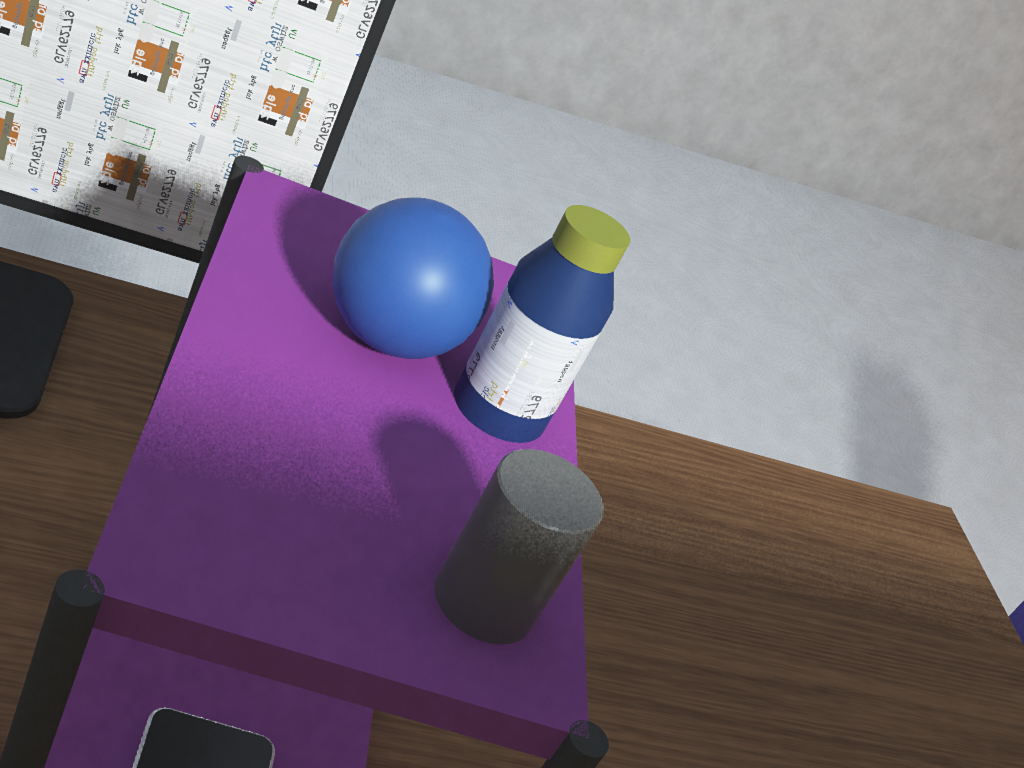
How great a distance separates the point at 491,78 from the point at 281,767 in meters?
2.771

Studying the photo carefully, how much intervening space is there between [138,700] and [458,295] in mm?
356

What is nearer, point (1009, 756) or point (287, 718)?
point (287, 718)

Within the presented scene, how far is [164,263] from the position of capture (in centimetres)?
219.3

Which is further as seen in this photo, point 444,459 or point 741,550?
point 741,550

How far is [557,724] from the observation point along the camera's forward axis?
0.455m

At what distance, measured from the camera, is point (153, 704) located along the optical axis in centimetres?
74.8

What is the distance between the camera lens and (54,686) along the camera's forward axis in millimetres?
433

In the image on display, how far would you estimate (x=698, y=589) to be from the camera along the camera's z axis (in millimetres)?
1067

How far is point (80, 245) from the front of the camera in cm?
213.5

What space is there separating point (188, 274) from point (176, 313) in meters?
1.175

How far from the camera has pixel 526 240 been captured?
279.4 cm

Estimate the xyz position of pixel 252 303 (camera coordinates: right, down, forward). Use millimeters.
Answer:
(-116, -36, 572)

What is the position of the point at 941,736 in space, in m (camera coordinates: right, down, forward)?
(0.351, 0.288, 1.051)

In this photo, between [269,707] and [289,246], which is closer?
[289,246]

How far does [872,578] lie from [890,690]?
13.9cm

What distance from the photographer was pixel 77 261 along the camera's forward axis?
210.0cm
